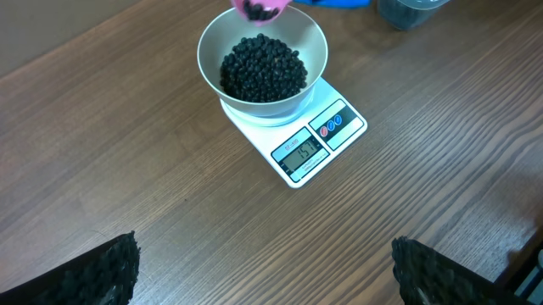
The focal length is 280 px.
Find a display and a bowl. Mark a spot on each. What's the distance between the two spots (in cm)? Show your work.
Display: at (306, 151), depth ≈ 39.0 cm
Bowl: at (294, 29), depth ≈ 39.6 cm
Difference in the image plane ≈ 17.7 cm
Depth difference = 39.6 − 39.0 = 0.6 cm
Total distance = √(difference in the image plane² + depth difference²) = √(17.7² + 0.6²) = 17.7 cm
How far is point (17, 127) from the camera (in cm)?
43.2
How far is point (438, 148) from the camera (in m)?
0.411
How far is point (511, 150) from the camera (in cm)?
41.0
